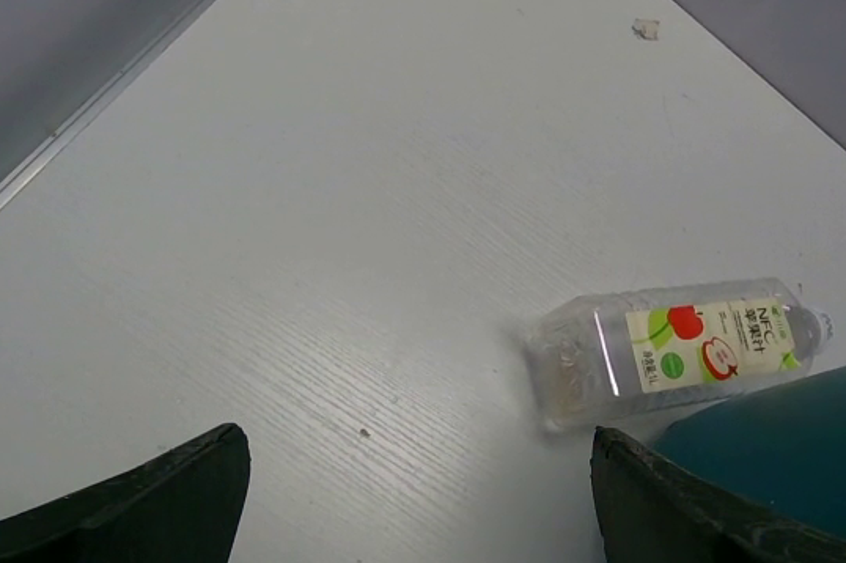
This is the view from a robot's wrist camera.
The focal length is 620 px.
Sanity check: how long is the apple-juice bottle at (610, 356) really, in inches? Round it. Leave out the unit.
9

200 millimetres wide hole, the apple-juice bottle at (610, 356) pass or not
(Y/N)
Y

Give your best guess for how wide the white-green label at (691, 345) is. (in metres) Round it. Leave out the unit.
0.05

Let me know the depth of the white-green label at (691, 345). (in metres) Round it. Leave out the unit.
0.38

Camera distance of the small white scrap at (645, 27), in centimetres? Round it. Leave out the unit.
54

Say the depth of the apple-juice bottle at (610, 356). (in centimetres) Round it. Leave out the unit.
37

